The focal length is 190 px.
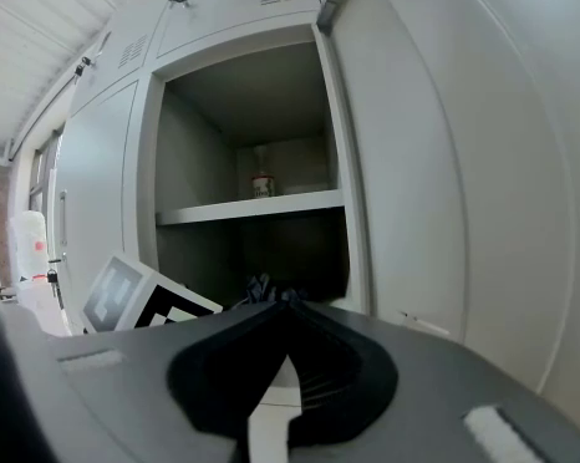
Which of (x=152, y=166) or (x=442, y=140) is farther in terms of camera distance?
(x=152, y=166)

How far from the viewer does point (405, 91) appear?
0.289 ft

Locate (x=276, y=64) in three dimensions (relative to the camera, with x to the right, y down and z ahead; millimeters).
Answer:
(-19, -247, 215)

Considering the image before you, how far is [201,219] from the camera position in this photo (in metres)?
0.235

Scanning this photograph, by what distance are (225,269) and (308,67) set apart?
0.452 metres

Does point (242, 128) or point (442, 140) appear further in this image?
point (242, 128)

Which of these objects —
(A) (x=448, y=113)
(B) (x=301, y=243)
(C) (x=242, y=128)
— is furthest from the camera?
(B) (x=301, y=243)

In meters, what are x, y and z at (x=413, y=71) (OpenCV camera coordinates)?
(0.075, -0.093, 0.076)

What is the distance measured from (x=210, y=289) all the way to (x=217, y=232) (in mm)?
131

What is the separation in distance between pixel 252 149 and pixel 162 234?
0.417 meters

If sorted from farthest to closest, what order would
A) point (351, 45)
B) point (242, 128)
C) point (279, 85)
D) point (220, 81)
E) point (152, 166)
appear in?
point (242, 128) > point (279, 85) > point (220, 81) > point (152, 166) > point (351, 45)

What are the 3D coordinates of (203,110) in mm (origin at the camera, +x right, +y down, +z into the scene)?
(-181, -248, 320)

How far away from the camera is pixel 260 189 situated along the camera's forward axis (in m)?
0.498

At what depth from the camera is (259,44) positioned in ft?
0.559

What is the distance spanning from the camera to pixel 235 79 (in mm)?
237

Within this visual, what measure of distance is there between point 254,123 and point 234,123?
0.050 meters

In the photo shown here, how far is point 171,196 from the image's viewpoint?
26.8 centimetres

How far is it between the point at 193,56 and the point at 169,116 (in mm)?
110

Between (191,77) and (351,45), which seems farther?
(191,77)

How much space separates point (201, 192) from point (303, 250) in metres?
0.329

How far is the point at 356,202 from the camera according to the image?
15.4 centimetres

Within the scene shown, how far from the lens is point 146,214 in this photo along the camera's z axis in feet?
0.660

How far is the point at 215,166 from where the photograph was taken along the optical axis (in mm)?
428
